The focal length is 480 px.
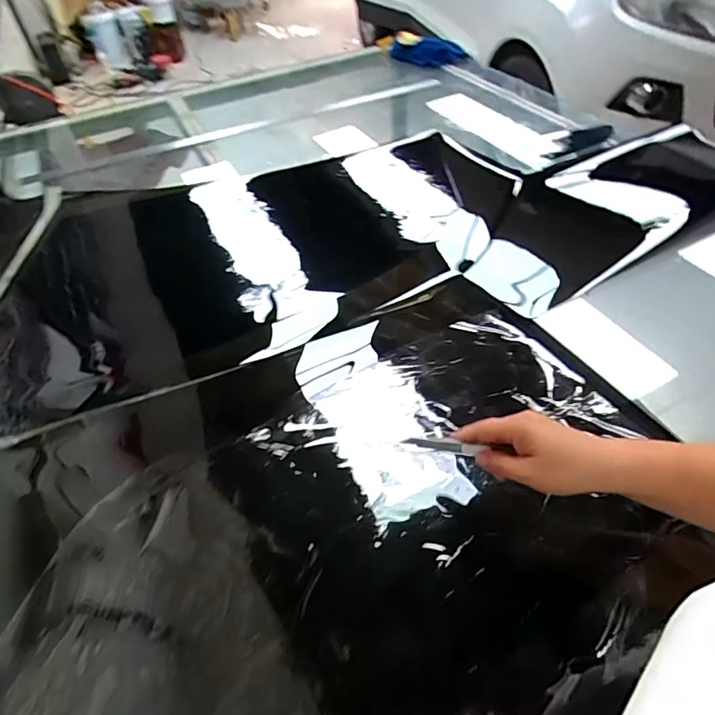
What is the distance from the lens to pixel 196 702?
1.303ft

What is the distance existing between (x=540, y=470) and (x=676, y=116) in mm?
1719

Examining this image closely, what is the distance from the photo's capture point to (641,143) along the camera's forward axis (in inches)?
35.76

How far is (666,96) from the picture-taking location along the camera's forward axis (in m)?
1.542

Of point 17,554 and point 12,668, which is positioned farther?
point 17,554

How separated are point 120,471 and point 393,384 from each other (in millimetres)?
568

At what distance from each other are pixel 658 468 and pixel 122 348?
1.042 meters

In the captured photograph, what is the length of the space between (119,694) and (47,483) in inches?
20.48

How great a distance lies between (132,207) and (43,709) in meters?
0.812

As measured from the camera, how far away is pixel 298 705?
40.1cm

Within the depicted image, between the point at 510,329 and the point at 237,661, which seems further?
the point at 510,329

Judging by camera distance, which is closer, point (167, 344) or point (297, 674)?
point (297, 674)

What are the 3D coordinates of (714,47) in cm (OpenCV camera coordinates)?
(105.5, -91.4, 141.8)

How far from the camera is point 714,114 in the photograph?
61.53 inches

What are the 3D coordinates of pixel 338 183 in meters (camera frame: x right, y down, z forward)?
(-0.042, -0.390, 1.075)

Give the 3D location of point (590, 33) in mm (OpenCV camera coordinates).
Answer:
(890, -1237, 1830)

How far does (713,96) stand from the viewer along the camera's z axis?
1520mm

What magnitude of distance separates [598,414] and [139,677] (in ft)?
1.721

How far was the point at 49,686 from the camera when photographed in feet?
1.325

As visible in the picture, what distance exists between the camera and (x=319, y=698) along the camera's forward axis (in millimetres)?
407

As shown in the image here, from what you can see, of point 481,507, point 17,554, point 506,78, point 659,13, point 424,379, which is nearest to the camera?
point 481,507

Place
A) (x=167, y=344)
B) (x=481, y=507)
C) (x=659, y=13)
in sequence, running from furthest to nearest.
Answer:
(x=659, y=13)
(x=167, y=344)
(x=481, y=507)

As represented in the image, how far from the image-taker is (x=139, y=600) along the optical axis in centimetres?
44.4
